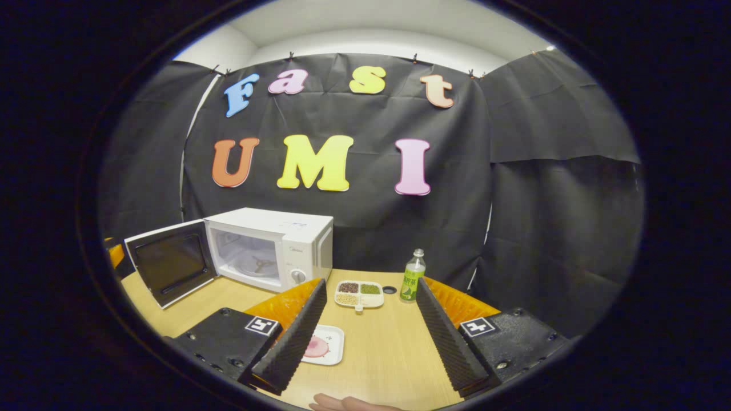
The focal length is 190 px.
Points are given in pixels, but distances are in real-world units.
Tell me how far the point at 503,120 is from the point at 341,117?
0.855 metres

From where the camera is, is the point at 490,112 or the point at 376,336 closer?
the point at 376,336

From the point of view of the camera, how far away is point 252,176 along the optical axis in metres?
0.791

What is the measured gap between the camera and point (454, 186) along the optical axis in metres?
0.846

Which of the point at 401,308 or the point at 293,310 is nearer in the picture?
the point at 293,310

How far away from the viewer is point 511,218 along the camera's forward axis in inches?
26.10

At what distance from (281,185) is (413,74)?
102.3 cm

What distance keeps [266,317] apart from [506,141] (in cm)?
106.2

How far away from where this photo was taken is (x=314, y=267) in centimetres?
45.9

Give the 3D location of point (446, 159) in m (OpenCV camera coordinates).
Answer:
(0.396, -0.279, 0.829)

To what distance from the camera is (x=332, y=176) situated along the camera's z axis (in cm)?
82.7

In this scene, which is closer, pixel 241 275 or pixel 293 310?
pixel 293 310

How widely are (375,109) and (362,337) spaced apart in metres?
1.036

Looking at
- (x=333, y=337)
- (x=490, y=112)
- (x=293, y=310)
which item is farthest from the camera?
(x=490, y=112)

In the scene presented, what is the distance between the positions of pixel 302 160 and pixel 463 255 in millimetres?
1006

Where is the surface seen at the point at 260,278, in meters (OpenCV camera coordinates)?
(-0.361, 0.265, 0.501)

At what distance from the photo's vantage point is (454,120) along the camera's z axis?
78.1 cm

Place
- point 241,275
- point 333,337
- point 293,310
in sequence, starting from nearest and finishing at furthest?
point 293,310, point 333,337, point 241,275

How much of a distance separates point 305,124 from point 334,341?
0.984 meters

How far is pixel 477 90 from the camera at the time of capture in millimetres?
766

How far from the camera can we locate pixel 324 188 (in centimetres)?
82.9

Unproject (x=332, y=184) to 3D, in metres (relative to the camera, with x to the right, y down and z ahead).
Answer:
(-0.161, -0.126, 0.829)

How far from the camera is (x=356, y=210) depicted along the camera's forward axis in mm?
834
